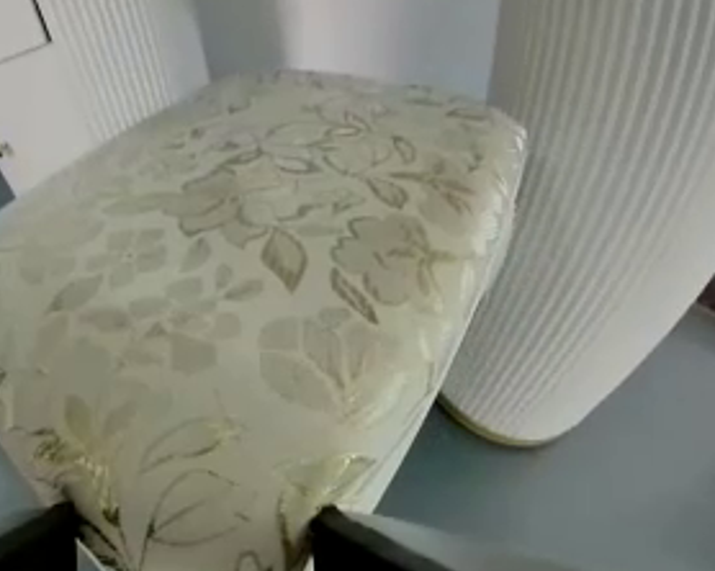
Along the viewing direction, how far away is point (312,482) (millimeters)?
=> 84 millimeters.
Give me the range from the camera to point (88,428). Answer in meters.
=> 0.077 meters.
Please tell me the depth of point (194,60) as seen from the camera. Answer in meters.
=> 0.492 meters.
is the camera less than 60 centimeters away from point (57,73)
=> Yes.
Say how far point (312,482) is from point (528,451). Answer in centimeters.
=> 55.2 centimeters.
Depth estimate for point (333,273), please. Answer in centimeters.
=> 12.0 centimeters.
